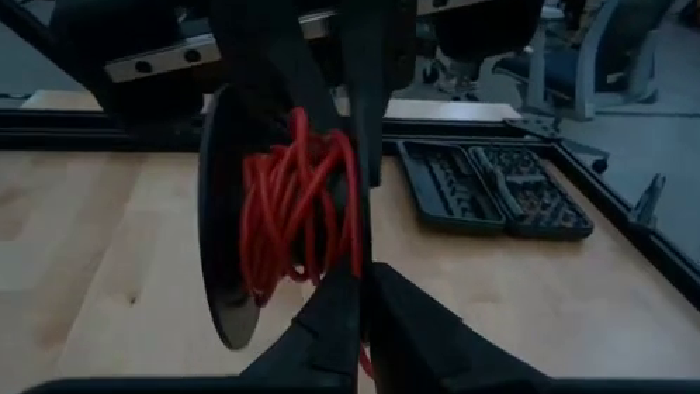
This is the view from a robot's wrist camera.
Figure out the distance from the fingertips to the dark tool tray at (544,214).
~41.8 cm

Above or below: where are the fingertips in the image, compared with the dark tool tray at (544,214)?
below

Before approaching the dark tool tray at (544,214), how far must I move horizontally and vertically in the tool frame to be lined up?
right 21.8 cm, down 11.8 cm

